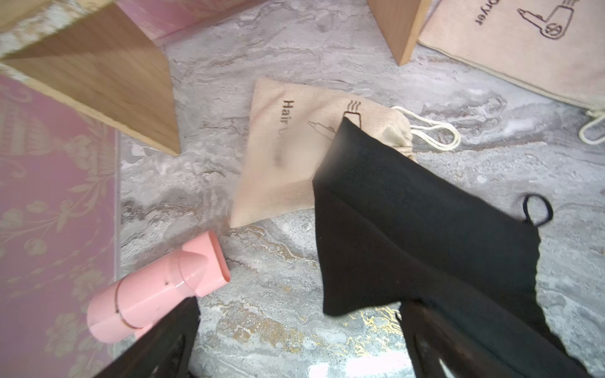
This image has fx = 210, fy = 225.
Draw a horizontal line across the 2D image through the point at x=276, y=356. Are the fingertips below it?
No.

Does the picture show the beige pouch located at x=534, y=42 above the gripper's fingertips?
Yes.

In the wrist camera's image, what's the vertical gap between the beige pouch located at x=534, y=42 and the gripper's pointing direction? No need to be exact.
5 in up.

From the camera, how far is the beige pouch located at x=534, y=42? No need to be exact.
11 in.

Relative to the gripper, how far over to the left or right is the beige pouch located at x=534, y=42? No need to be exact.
12 in to the right.

